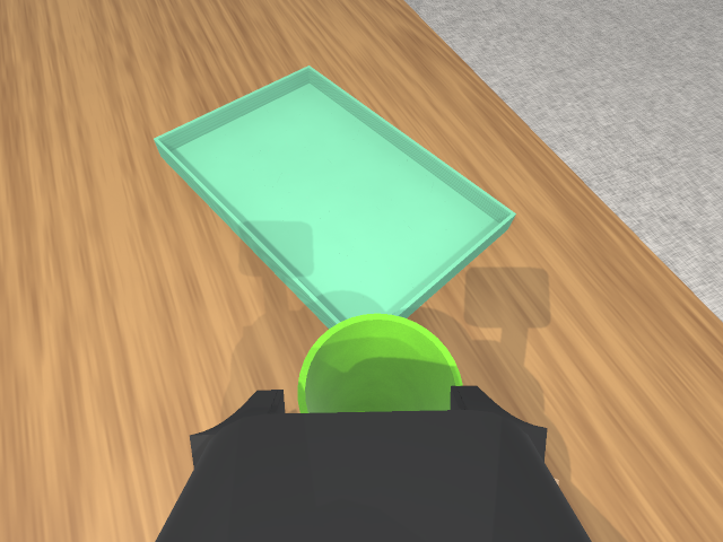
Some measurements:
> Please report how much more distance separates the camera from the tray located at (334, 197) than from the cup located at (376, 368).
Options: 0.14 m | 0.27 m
0.14 m
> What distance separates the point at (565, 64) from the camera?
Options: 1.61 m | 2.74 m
1.61 m
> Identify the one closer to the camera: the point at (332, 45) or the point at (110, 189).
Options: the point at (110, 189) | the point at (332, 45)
the point at (110, 189)
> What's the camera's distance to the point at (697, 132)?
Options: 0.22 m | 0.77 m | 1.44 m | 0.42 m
1.44 m
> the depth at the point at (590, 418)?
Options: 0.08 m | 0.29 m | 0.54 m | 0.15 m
0.29 m
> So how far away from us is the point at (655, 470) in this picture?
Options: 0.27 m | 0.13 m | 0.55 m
0.27 m
